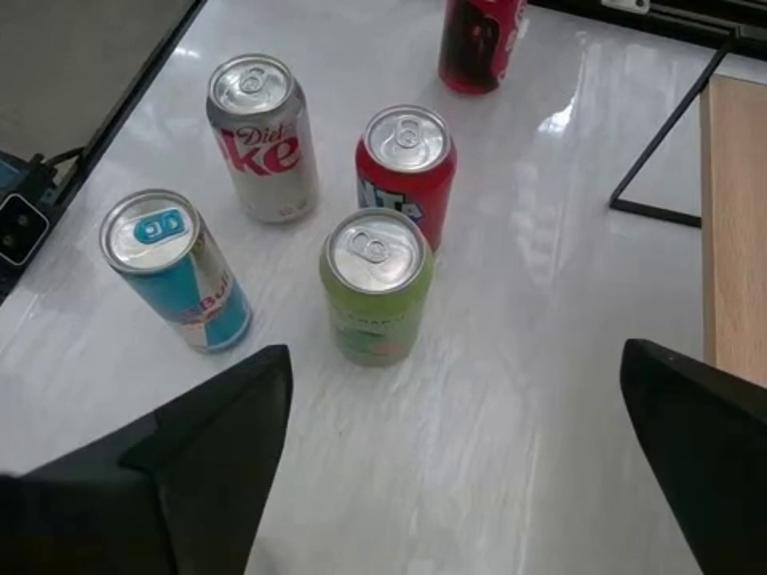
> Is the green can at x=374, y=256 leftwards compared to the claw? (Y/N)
Y
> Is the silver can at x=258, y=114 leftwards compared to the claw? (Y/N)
Y
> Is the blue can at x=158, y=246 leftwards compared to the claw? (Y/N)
Y
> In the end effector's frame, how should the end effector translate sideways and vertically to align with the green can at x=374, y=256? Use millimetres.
left by 31 millimetres; down by 29 millimetres
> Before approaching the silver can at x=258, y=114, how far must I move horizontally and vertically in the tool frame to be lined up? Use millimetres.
left by 107 millimetres; up by 44 millimetres
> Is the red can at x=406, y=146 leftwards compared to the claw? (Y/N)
Y
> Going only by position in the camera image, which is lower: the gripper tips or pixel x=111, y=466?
pixel x=111, y=466
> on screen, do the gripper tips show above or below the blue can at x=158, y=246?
below
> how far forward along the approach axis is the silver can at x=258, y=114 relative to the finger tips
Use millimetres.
approx. 245 millimetres
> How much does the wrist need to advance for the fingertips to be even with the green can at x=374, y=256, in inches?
approx. 7.1 inches
